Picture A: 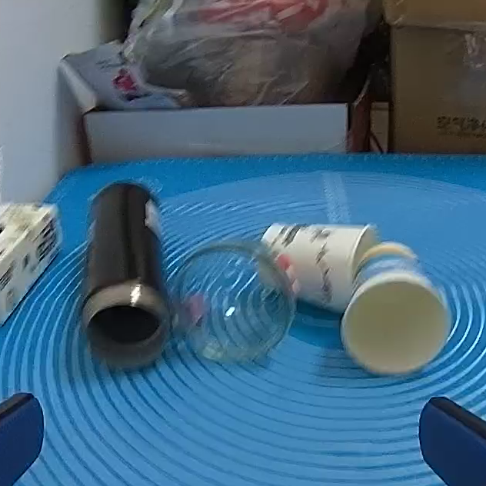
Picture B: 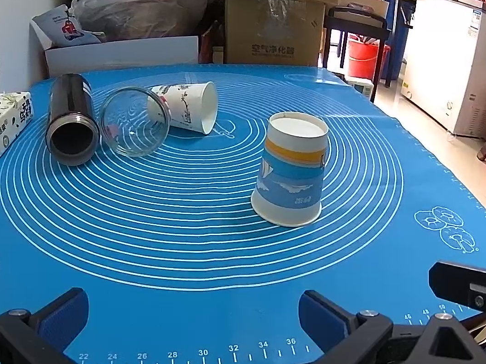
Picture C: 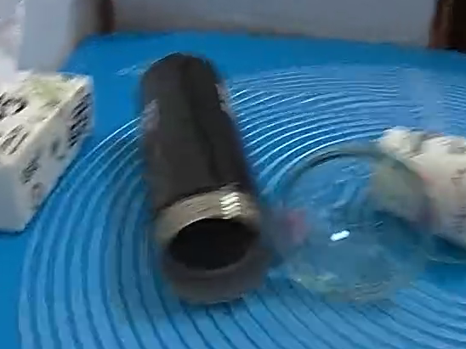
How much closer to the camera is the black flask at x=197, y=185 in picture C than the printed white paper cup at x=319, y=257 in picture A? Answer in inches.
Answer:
3.9 inches
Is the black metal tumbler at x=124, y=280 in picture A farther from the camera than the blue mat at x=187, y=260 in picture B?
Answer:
yep
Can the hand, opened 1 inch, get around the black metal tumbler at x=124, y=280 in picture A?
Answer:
nope
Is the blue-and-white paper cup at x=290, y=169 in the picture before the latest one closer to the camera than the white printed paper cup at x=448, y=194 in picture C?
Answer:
yep
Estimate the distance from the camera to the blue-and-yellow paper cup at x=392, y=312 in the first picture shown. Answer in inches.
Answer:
14.1 inches
